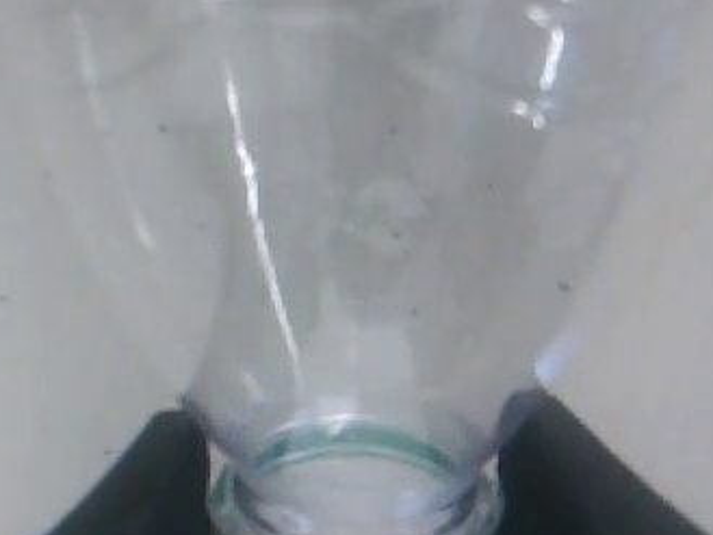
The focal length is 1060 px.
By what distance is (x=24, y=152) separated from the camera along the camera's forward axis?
0.14 meters

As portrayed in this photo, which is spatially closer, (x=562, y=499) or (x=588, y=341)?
(x=562, y=499)

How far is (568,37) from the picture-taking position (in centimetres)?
13.5

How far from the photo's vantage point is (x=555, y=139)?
140 mm

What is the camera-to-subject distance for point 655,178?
0.468 ft

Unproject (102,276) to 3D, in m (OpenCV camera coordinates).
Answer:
(-0.035, 0.001, 0.148)

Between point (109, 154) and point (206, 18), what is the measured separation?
0.076 ft

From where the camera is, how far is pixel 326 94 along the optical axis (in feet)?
0.45

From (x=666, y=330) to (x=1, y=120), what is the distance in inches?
3.74

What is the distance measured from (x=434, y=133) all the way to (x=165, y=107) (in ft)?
0.12

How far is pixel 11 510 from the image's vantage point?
0.16 meters

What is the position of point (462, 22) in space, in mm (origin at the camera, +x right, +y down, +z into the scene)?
(13, -31, 135)

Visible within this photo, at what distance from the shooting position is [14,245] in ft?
0.48

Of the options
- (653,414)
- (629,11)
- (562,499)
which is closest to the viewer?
(562,499)

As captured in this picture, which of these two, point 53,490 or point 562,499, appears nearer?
point 562,499

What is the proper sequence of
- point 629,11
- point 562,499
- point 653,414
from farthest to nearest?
1. point 653,414
2. point 629,11
3. point 562,499

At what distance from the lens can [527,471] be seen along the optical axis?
114 mm

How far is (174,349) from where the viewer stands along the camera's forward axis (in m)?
0.15

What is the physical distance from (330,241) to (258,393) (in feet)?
0.08

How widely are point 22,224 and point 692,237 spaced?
0.298 ft

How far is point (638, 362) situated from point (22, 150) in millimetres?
90

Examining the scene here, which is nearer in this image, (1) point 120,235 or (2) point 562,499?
(2) point 562,499

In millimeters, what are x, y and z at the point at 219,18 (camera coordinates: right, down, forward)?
(-17, -31, 134)
